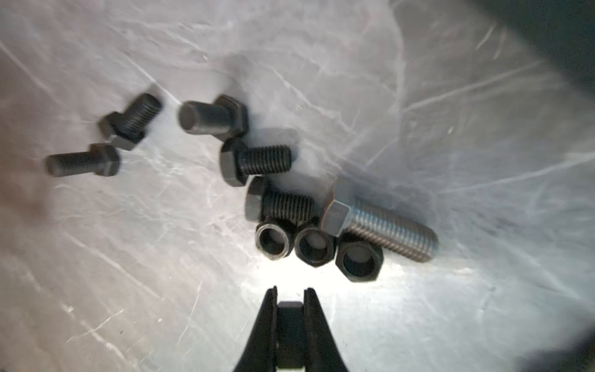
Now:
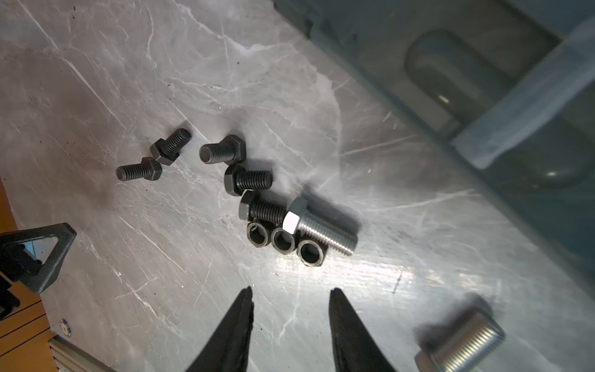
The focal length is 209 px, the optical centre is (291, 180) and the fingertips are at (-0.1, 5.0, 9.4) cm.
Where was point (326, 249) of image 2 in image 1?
[382, 255]
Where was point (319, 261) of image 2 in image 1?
[375, 273]
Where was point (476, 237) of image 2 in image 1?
out of view
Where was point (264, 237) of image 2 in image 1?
[282, 243]
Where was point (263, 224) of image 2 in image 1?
[282, 225]
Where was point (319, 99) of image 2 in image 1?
[367, 25]
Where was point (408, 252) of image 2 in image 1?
[511, 248]
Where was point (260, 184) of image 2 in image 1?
[276, 165]
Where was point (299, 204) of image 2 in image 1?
[345, 188]
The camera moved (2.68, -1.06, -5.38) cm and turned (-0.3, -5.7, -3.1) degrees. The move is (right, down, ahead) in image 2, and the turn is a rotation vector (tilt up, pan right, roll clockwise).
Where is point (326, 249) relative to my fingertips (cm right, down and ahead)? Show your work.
Same point in image 1: (382, 255)
Lens distortion: small
With the camera's turn undone = (382, 255) rotated by (0.3, 5.7, 3.1) degrees = (403, 263)
Parallax in x = 403 - 326 = 77 px
Pixels from centre = 403 - 291 = 112 px
Depth = (focal length × move right - pixels from centre × move ahead) / parallax = (209 × 2.68 - 112 × (-5.38)) / 77 = (560.12 - (-602.56)) / 77 = 1162.68 / 77 = 15.1 cm
Right of the camera ≈ 2.5 cm
Down from the camera ≈ 4.7 cm
From the fingertips = (right, down, depth) - fingertips = (2.5, 4.7, 15.1) - (-0.1, 5.0, 9.4) = (2.6, -0.3, 5.7) cm
Is that point where the fingertips would close? no
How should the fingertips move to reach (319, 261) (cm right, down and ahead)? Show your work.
Same point in image 1: (375, 273)
Lens distortion: small
With the camera's turn undone = (375, 273) rotated by (0.3, 5.7, 3.1) degrees = (395, 281)
Parallax in x = 395 - 319 = 76 px
Pixels from centre = 395 - 291 = 104 px
Depth = (focal length × move right - pixels from centre × move ahead) / parallax = (209 × 2.68 - 104 × (-5.38)) / 76 = (560.12 - (-559.52)) / 76 = 1119.64 / 76 = 14.7 cm
Right of the camera ≈ 2.0 cm
Down from the camera ≈ 5.3 cm
From the fingertips = (right, down, depth) - fingertips = (2.0, 5.3, 14.7) - (-0.1, 5.0, 9.4) = (2.1, 0.3, 5.3) cm
Is that point where the fingertips would close? no
